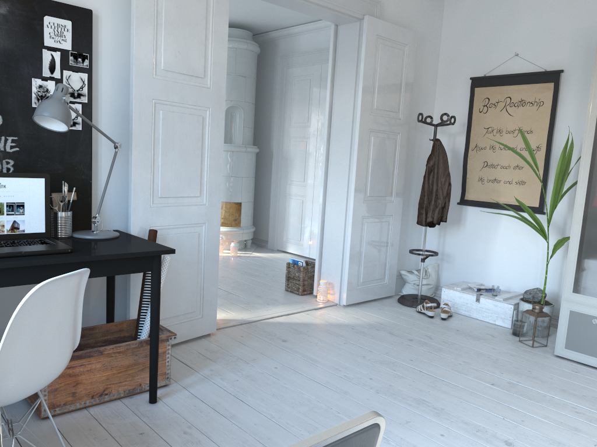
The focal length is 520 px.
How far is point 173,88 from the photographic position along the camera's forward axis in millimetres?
2958

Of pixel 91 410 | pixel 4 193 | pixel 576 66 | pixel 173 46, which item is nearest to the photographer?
pixel 4 193

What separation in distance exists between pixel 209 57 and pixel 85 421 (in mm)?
2121

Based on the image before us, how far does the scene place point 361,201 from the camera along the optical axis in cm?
428

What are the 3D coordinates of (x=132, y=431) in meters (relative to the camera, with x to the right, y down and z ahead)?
(-0.71, 0.86, 2.23)

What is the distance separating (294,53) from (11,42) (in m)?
4.32

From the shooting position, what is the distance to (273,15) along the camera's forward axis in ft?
19.3

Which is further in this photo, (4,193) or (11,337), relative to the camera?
(4,193)

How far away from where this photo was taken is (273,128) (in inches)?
269

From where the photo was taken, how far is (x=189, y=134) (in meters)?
3.09

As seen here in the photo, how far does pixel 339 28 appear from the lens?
4266 mm

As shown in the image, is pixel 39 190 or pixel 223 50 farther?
pixel 223 50

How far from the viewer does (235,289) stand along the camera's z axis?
4692mm

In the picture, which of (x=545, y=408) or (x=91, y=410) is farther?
(x=545, y=408)

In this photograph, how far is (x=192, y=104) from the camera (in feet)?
10.1

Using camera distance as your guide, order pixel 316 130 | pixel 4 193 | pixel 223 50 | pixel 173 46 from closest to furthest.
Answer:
pixel 4 193, pixel 173 46, pixel 223 50, pixel 316 130

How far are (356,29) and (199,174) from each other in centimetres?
189

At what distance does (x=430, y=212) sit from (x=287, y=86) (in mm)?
2996

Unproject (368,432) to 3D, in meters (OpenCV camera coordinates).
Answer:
(0.11, 0.33, 0.84)

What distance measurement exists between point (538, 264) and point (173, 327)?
117 inches

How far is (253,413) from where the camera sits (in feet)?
8.03

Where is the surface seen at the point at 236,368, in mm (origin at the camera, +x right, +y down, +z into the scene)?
(-352, 776, 2962)

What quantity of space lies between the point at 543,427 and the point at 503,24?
132 inches
